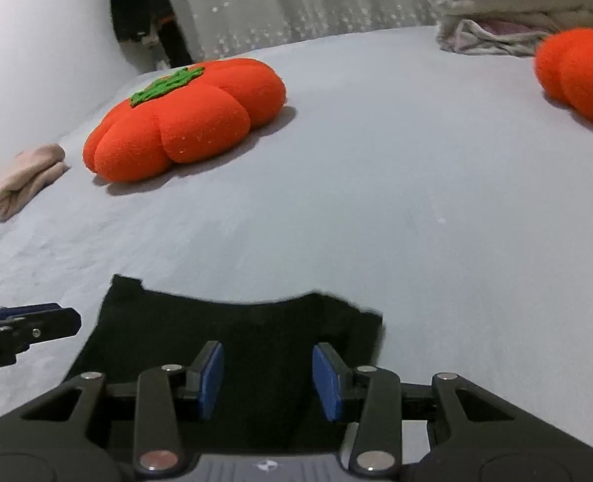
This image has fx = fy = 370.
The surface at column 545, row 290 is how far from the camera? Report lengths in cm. 21.4
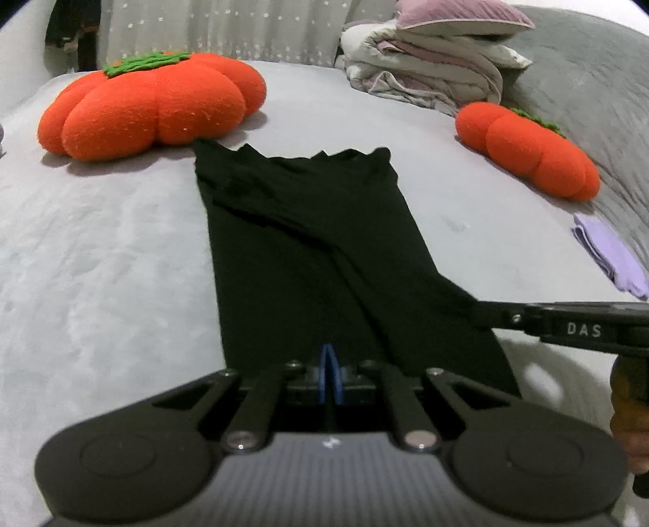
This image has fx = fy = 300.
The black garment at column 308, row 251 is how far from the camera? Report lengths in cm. 22.5
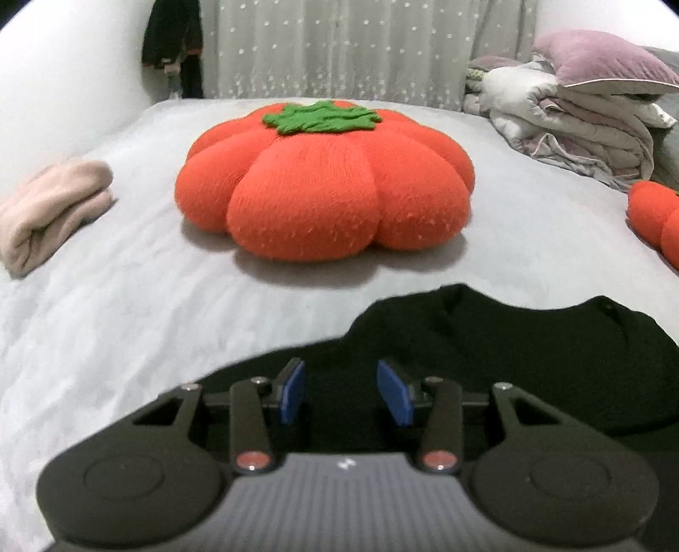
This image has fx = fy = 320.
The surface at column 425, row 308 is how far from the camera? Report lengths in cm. 25.2
